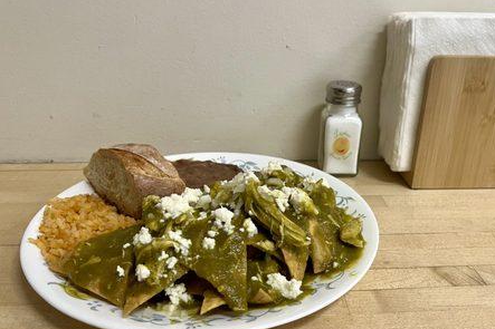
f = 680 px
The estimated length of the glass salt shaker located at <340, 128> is 9.6 cm.
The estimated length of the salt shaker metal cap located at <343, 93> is 3.5 cm.
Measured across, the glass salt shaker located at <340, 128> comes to 4.1 cm.
